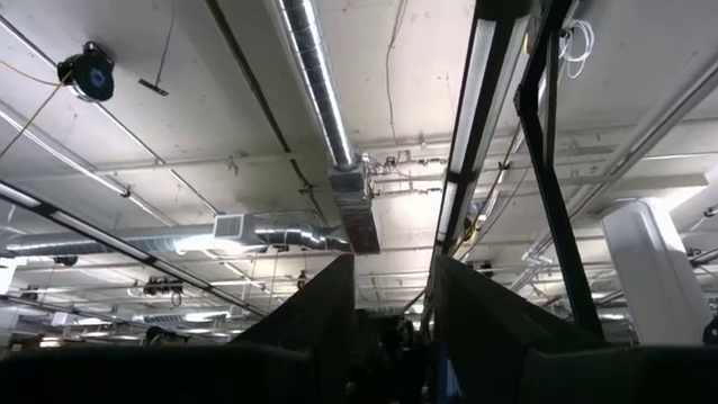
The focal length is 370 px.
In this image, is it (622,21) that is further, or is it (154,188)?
(154,188)

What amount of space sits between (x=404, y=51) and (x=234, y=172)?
2.02 metres

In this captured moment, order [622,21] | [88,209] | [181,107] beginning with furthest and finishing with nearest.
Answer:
[88,209] → [181,107] → [622,21]

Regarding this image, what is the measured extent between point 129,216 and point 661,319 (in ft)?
16.96

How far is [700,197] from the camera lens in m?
3.44

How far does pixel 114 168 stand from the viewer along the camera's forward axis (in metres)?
3.28

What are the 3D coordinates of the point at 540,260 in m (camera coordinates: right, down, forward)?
(2.296, 0.740, 4.557)

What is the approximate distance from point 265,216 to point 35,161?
2.05 meters

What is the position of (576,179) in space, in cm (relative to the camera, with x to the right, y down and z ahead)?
(189.9, -19.6, 314.3)

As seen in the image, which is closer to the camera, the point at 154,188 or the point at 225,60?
the point at 225,60

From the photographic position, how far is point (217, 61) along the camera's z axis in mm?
2417

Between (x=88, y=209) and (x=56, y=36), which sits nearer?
(x=56, y=36)

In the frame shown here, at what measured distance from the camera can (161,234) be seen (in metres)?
3.95

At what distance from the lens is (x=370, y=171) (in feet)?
10.88

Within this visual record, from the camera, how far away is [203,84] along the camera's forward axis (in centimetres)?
257.3

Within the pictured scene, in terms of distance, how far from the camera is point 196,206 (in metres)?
3.91

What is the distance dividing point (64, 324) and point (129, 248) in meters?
3.04

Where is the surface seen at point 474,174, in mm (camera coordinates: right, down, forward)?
(695, -162, 2194)

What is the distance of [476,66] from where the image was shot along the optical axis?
58.51 inches

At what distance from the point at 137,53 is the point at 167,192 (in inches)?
66.14

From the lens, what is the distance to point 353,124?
2.87 m

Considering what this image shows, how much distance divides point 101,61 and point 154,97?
0.38 metres

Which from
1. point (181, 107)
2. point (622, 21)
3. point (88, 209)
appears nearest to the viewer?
point (622, 21)
